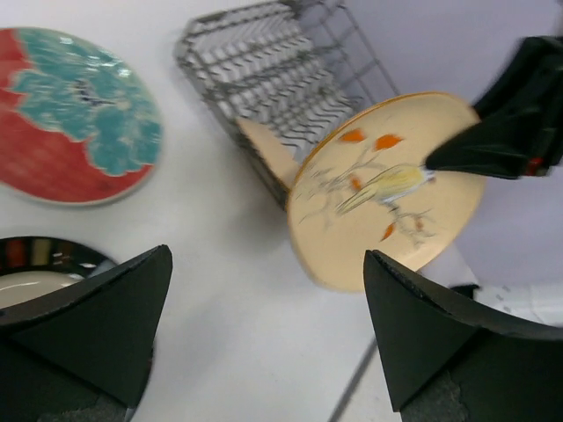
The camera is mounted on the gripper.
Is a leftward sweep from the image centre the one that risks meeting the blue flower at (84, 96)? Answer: Yes
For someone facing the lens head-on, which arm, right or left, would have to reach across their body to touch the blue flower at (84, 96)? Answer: Left
